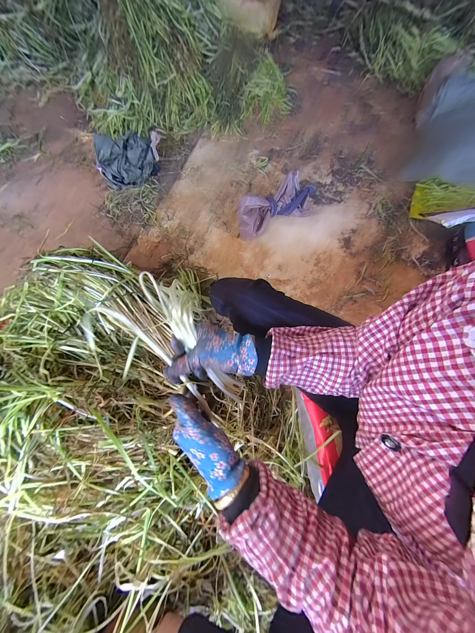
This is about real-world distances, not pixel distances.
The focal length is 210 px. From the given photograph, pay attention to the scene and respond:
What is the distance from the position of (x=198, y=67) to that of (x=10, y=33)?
0.990m

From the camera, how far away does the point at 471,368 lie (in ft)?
0.573

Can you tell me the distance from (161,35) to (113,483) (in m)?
1.608

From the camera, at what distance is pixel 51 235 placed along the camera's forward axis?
850mm

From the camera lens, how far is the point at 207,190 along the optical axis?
93.6cm

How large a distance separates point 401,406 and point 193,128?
1336mm

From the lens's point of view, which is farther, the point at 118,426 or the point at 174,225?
the point at 174,225

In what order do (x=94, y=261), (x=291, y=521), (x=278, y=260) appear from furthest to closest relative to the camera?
(x=278, y=260)
(x=94, y=261)
(x=291, y=521)

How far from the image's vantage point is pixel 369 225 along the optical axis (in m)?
0.877

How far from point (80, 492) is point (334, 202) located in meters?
1.238

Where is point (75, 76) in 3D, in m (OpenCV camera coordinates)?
(-0.869, -1.287, 1.131)

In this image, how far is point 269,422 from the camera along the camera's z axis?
54.7 centimetres

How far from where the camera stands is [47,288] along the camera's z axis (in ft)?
1.860

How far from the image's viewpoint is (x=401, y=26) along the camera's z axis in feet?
3.900

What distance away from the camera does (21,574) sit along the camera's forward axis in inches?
17.08

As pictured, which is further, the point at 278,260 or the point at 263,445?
the point at 278,260

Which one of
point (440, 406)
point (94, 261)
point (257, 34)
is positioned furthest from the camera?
point (257, 34)

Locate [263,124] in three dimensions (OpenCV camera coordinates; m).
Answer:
(0.134, -0.997, 1.096)

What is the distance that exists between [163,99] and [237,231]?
2.460ft

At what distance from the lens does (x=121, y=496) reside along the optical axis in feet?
1.504

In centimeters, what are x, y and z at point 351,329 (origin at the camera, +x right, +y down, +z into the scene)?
(18.1, 2.0, 33.7)

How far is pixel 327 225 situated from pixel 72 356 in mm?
971
